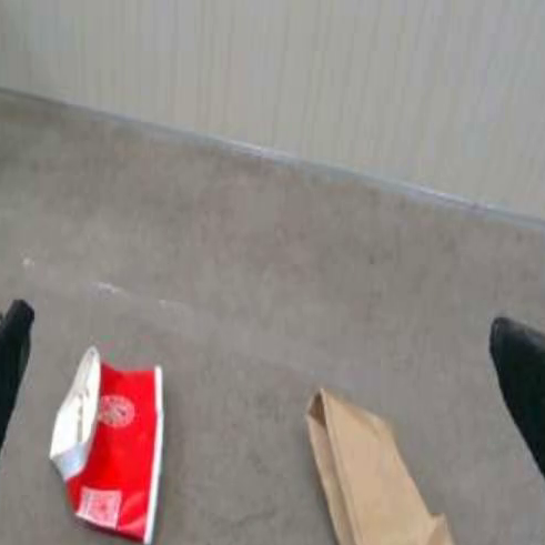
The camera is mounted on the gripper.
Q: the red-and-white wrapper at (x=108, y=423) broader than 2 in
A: yes
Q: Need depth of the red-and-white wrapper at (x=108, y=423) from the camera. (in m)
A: 0.527 m
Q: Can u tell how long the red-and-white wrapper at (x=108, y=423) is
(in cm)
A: 14.7 cm
